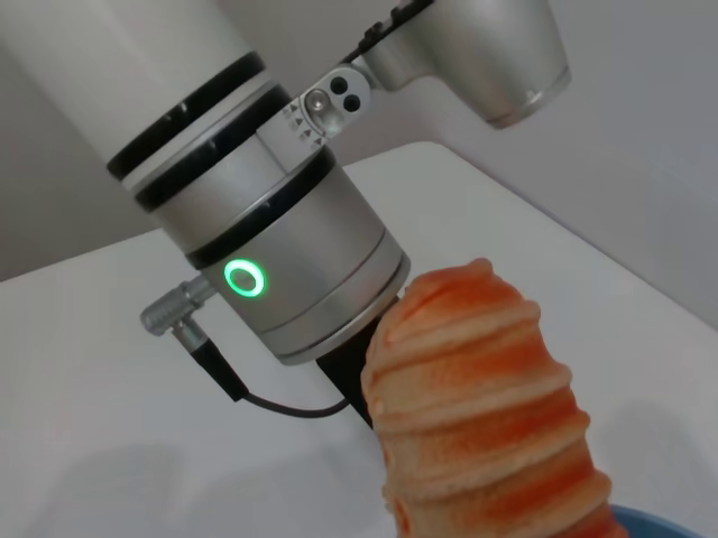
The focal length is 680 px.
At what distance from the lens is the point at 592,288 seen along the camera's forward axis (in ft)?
1.697

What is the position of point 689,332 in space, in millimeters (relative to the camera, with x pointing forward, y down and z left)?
(472, 43, -222)

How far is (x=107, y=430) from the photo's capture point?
17.94 inches

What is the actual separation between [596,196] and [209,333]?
1.035ft

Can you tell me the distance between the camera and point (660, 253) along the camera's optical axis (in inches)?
19.33

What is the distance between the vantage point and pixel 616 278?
52.3 centimetres

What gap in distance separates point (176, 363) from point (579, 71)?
0.359m

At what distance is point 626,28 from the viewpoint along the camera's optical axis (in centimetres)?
43.9

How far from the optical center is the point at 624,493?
37.9 centimetres

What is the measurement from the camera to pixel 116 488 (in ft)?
1.376

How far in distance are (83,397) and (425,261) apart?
10.96 inches

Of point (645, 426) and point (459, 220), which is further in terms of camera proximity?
point (459, 220)

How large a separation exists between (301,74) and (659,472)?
61.9cm

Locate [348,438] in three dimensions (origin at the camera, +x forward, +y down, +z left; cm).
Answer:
(42.9, 10.6, 1.2)

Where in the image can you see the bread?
(482,416)

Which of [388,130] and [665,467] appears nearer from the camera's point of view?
[665,467]

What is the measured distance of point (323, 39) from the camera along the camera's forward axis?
760 mm

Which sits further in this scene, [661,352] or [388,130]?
[388,130]
